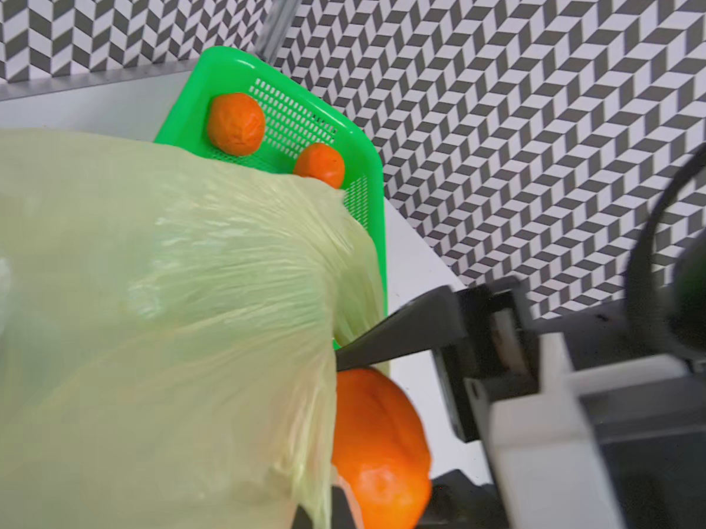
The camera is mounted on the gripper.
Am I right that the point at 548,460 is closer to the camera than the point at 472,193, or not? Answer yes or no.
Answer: Yes.
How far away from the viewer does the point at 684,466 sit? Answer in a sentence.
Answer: The estimated depth of the point at 684,466 from the camera is 84 mm.
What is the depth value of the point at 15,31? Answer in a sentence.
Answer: The camera sees the point at 15,31 at a depth of 357 mm.
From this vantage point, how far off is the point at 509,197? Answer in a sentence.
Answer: From the look of it, the point at 509,197 is 697 mm from the camera.
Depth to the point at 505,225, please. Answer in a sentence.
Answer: The point at 505,225 has a depth from the camera of 723 mm.
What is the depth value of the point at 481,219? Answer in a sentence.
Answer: Measured from the camera, the point at 481,219 is 734 mm away.
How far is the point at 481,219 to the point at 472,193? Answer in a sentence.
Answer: The distance separating the point at 481,219 and the point at 472,193 is roughly 47 mm.
